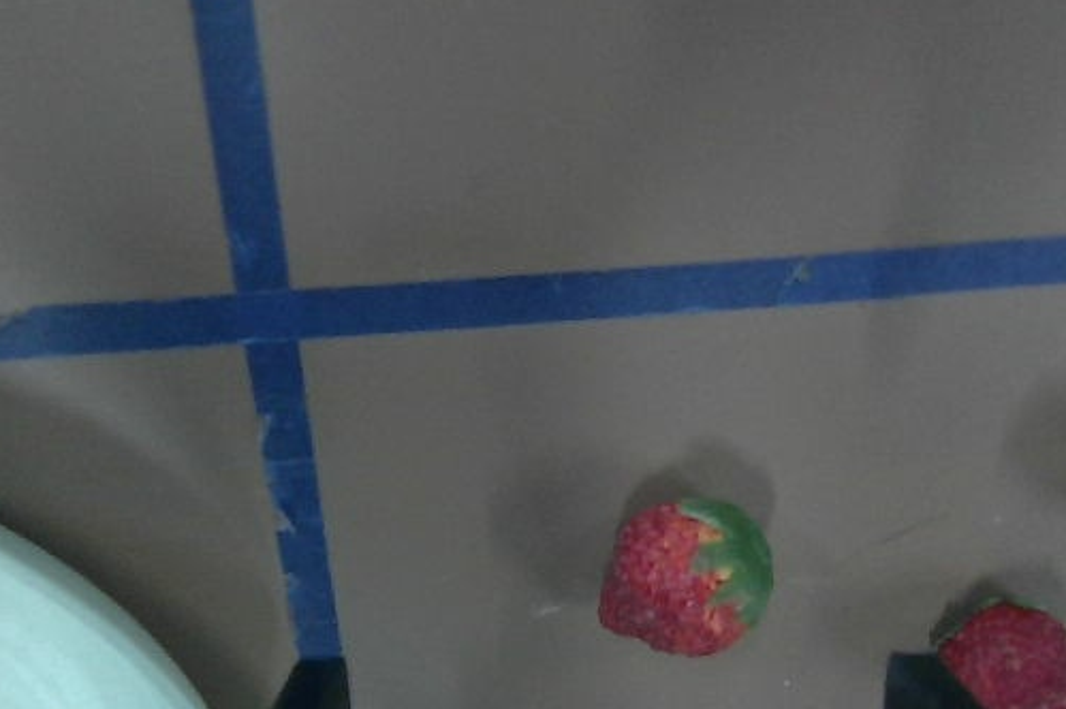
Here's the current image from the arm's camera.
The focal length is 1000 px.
Which direction, left or right, would you tug the plate @ (11, 707) to get it farther from the middle of the image?
A. right
B. left
Answer: B
If I push the plate @ (11, 707) from its left side, will it move toward the centre or away from the centre of the photo?
A. away from the centre
B. toward the centre
Answer: B
